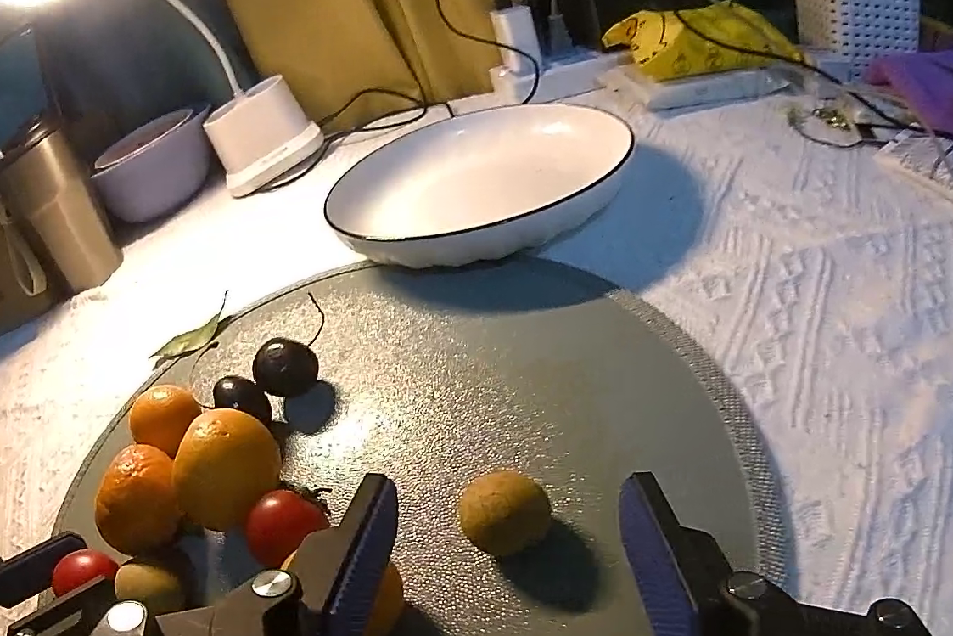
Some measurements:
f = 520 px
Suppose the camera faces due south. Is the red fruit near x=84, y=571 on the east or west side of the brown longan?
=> east
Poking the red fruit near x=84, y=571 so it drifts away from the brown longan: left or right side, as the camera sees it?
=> right
